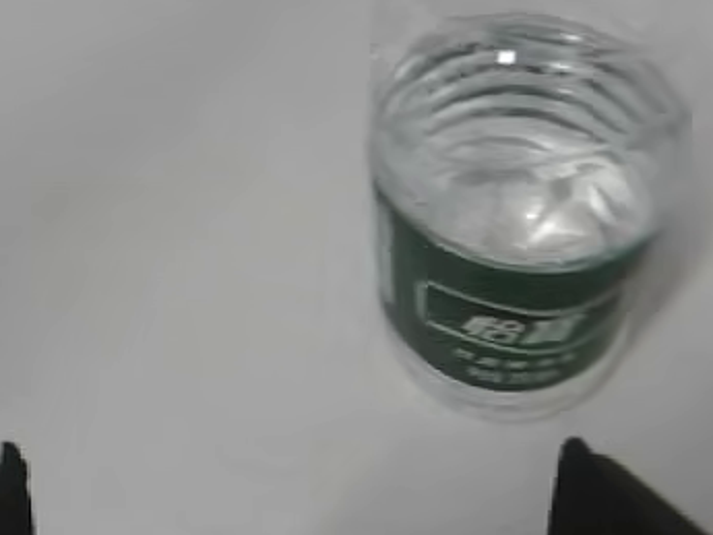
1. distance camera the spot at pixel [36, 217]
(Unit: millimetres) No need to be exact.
The depth is 300 mm.
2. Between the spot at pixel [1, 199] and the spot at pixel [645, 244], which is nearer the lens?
That's the spot at pixel [645, 244].
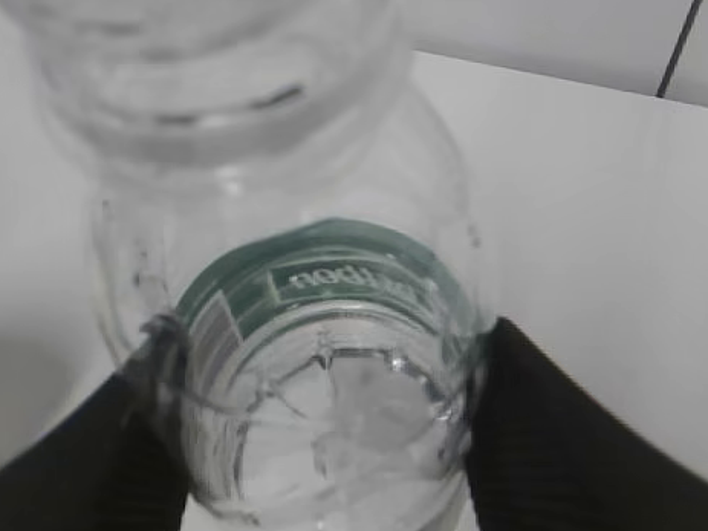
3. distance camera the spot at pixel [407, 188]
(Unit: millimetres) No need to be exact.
The depth is 363 mm.
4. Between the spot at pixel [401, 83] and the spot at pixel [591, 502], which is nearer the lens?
That's the spot at pixel [591, 502].
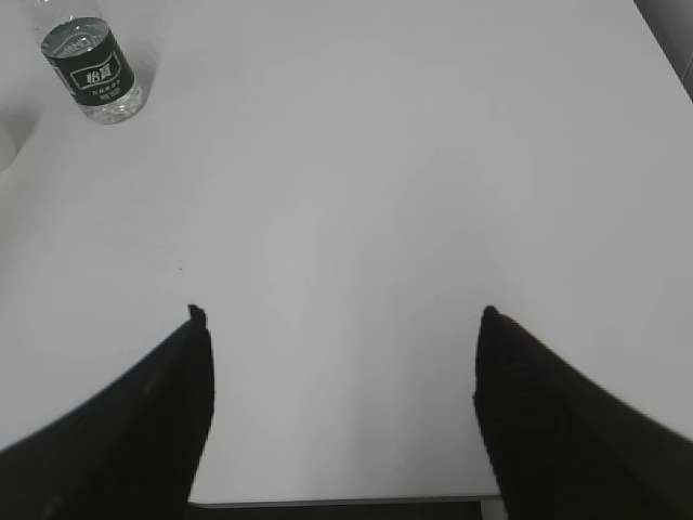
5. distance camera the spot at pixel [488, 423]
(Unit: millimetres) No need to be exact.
The depth is 113 mm.
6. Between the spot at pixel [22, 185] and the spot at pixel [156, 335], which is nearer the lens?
That's the spot at pixel [156, 335].
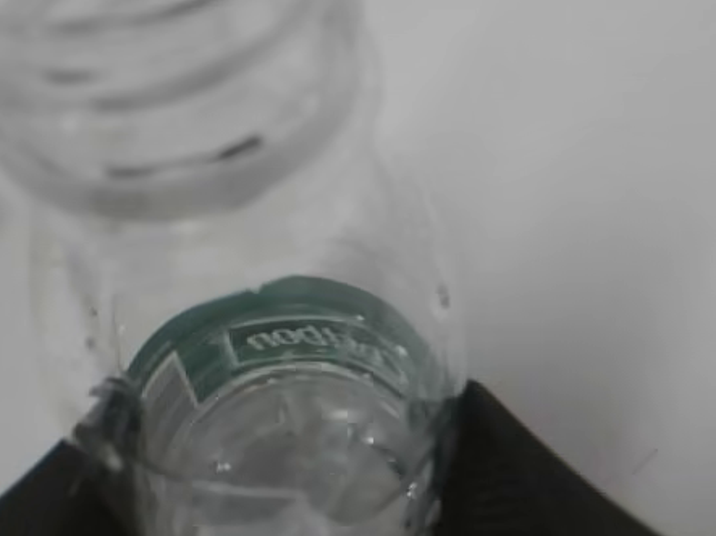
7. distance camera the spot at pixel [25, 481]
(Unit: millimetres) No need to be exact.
The depth is 87 mm.
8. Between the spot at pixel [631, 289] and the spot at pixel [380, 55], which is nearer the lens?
That's the spot at pixel [631, 289].
